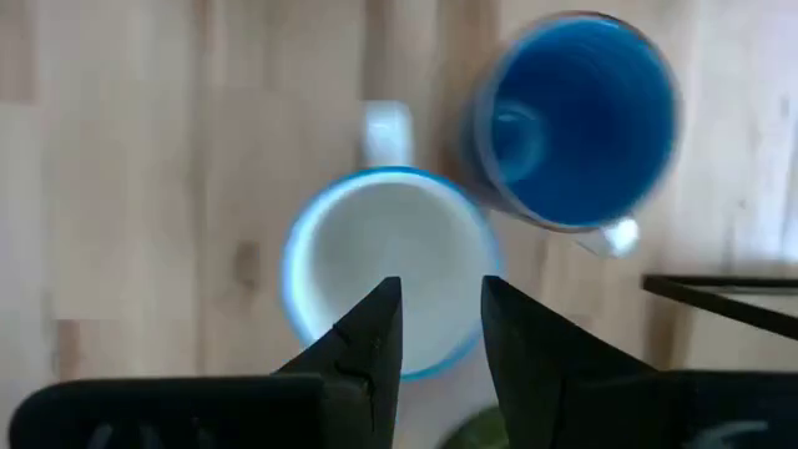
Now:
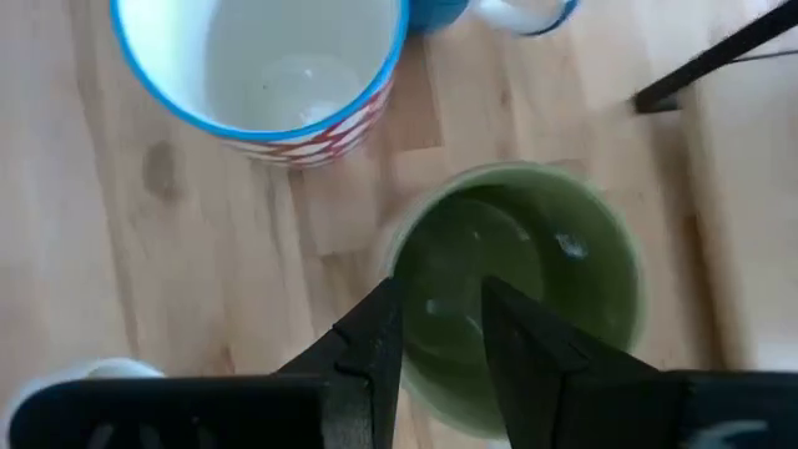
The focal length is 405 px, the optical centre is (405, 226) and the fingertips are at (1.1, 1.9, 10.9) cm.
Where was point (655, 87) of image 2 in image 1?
[662, 285]
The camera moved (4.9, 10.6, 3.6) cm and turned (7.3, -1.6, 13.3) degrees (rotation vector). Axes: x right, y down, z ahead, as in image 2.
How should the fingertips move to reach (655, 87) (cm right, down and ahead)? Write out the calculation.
Same point in image 1: (662, 285)
Lens distortion: small
Without the rotation = (662, 285) rotated by (-7.3, 1.6, -13.3) degrees = (696, 275)
Parallax in y = 275 − 87 = 188 px
Pixels from centre = 275 − 226 = 49 px
Depth = (focal length × move down − pixels from centre × move ahead) / parallax = (405 × 10.6 − 49 × 3.6) / 188 = (4293 − 176.4) / 188 = 4116.6 / 188 = 21.9 cm
Right of the camera = (x − centre x) × depth / focal length = (655 − 405) × 21.9 / 405 = 13.5 cm
Down from the camera = (y − centre y) × depth / focal length = (87 − 226) × 21.9 / 405 = -7.5 cm
From the fingertips = (right, down, depth) − fingertips = (13.5, -7.5, 21.9) − (1.1, 1.9, 10.9) = (12.4, -9.4, 11.0) cm
Would the fingertips close on that exact spot? no
